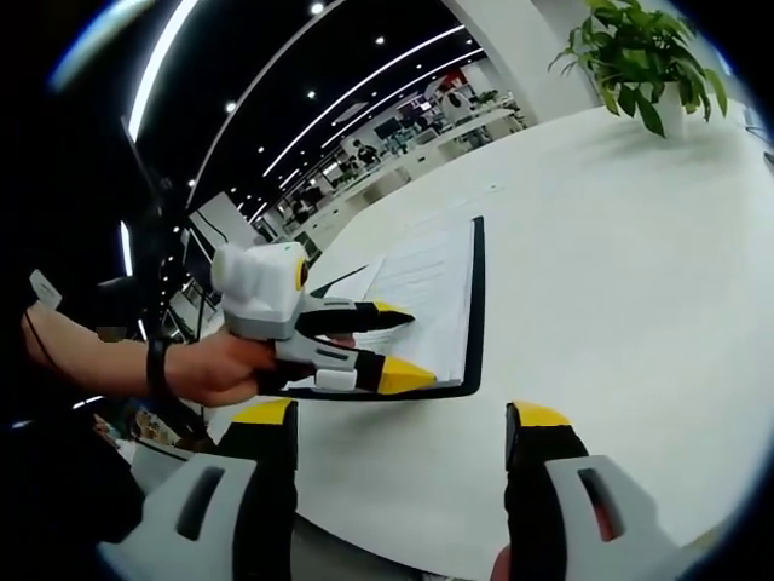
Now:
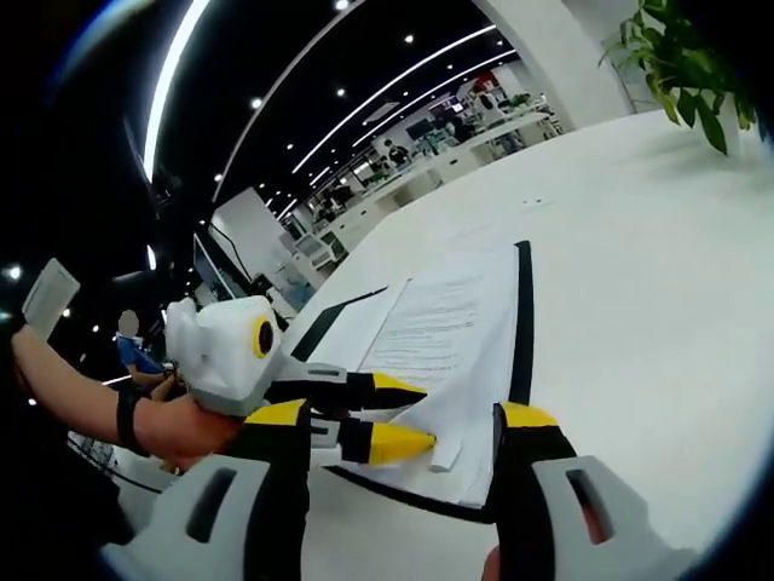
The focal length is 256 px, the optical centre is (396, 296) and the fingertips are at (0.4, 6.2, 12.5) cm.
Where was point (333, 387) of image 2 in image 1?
[345, 313]
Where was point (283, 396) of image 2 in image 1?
[304, 328]
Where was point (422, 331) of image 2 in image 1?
[400, 286]
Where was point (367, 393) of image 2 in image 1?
[371, 318]
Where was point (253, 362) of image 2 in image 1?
[293, 292]
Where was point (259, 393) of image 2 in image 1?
[293, 321]
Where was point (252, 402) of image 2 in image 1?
[289, 326]
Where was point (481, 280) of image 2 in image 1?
[445, 247]
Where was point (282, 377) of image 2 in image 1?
[306, 309]
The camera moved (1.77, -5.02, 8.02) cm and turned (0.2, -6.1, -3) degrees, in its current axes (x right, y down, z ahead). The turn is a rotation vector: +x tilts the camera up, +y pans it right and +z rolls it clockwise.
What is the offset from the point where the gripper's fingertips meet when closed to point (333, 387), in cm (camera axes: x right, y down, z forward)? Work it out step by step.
In image 1: (345, 313)
Lens distortion: too large to triangulate
Depth ≈ 19.5 cm
Right of the camera ≈ -5.2 cm
Down from the camera ≈ 7.5 cm
Offset = (right, down, depth) − fingertips = (-5.2, 7.5, 19.5) − (0.4, 6.2, 12.5) = (-5.6, 1.3, 7.0) cm
Between the fingers? no
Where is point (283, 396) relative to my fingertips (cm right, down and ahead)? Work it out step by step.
In image 1: (304, 328)
Lens distortion: too large to triangulate
Depth ≈ 18.0 cm
Right of the camera ≈ -9.1 cm
Down from the camera ≈ 8.0 cm
Offset = (right, down, depth) − fingertips = (-9.1, 8.0, 18.0) − (0.4, 6.2, 12.5) = (-9.5, 1.8, 5.5) cm
Between the fingers? no
